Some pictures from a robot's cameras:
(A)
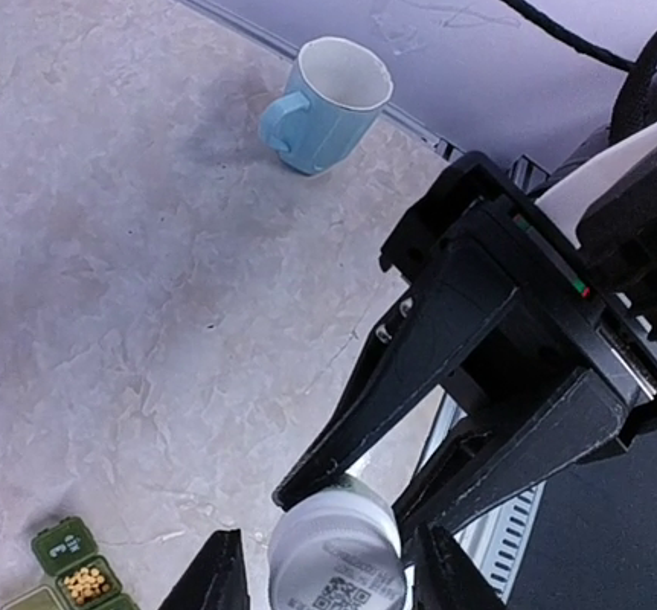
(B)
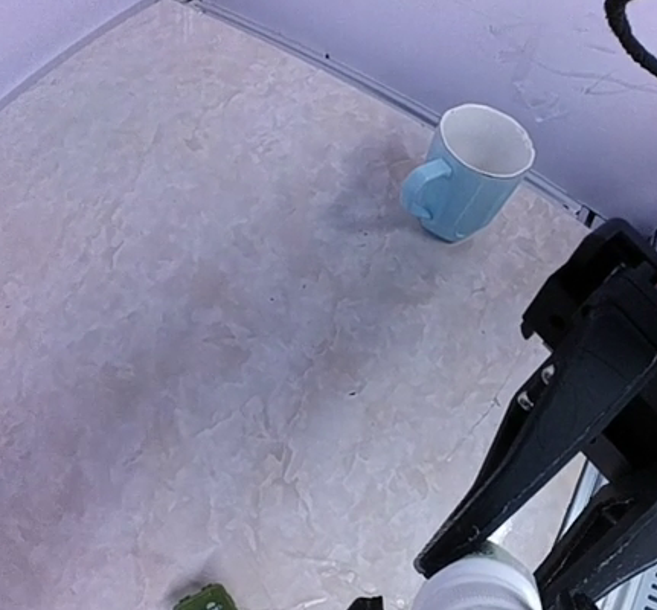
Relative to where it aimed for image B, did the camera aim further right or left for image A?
right
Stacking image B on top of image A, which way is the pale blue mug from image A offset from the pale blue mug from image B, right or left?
left
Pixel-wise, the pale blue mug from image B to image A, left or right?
left
